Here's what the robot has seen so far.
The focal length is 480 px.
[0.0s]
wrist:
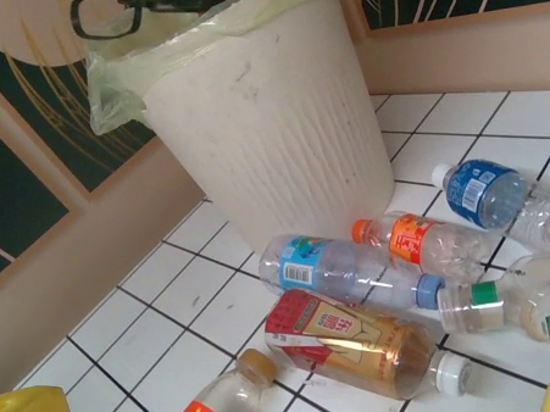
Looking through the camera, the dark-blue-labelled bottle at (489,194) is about 45.3 cm away.
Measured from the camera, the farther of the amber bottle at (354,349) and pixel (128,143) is pixel (128,143).
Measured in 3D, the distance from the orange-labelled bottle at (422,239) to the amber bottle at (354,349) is 13.0 cm.
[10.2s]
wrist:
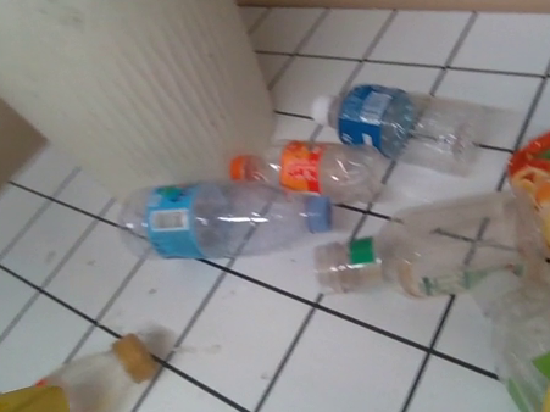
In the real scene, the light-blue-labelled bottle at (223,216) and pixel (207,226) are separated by 1.6 cm, point to point.
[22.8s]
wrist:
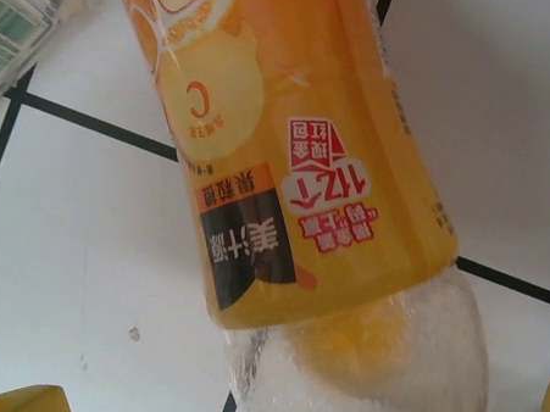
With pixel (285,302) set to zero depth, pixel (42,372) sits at 6.4 cm.
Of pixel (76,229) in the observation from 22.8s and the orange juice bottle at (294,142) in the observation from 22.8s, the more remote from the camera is pixel (76,229) in the observation from 22.8s.
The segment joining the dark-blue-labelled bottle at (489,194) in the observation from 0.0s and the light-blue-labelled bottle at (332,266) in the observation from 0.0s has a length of 16.6 cm.
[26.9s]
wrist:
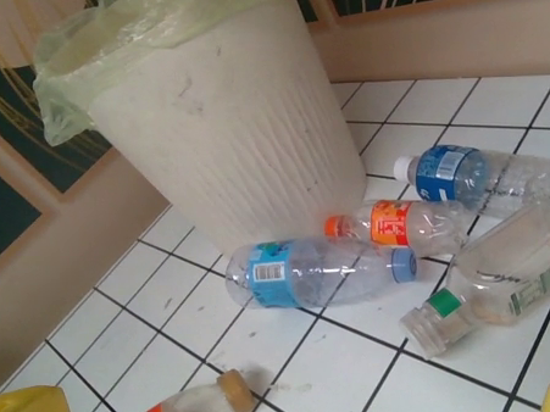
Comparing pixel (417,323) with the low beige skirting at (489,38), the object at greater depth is the low beige skirting at (489,38).
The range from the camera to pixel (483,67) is 63.7 cm.
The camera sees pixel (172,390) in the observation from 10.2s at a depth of 39.4 cm.
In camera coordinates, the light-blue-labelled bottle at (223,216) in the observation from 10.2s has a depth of 42.2 cm.
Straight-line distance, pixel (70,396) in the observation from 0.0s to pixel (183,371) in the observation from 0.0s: 17.4 cm.
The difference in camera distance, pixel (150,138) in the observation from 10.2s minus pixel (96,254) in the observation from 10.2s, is -9.7 cm.
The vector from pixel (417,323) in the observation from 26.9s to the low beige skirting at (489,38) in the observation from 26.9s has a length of 41.3 cm.
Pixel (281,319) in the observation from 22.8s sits 9.0 cm from the camera.
